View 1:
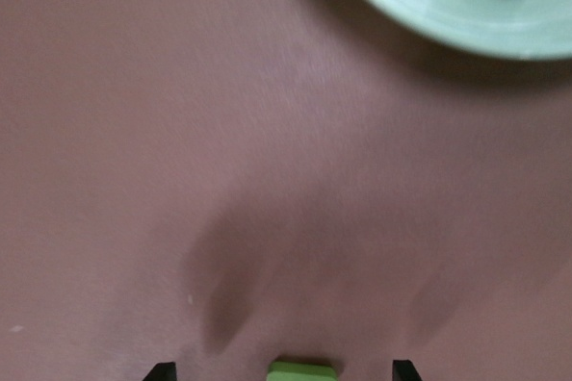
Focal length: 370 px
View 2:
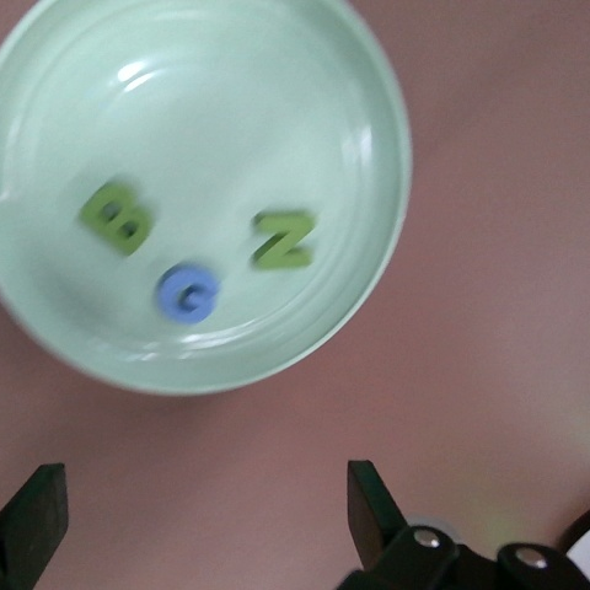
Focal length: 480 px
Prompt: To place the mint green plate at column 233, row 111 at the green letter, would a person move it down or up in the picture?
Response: Down

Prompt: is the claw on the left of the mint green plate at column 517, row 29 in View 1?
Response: Yes

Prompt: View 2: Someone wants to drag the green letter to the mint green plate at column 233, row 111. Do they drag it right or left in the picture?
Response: Right

